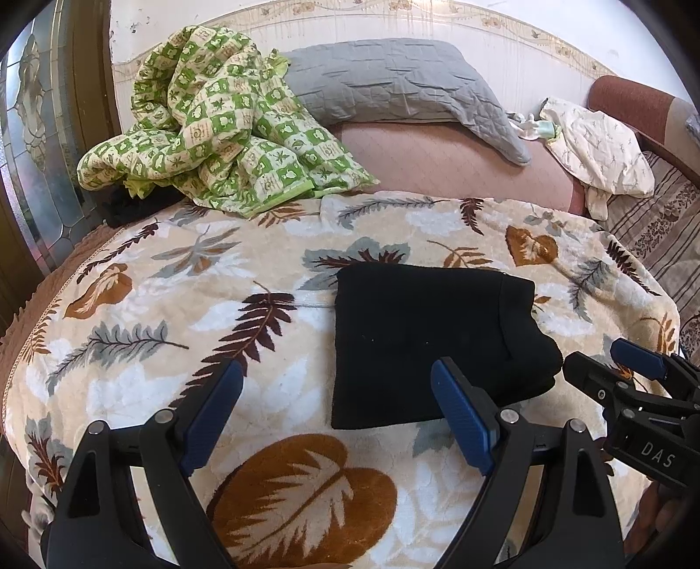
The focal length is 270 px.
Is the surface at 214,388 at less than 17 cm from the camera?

yes

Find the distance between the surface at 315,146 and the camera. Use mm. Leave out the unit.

463

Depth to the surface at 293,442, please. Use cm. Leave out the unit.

18.1

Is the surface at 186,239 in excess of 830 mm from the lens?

no

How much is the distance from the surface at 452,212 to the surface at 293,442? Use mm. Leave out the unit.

465

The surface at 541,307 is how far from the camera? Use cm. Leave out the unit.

28.0

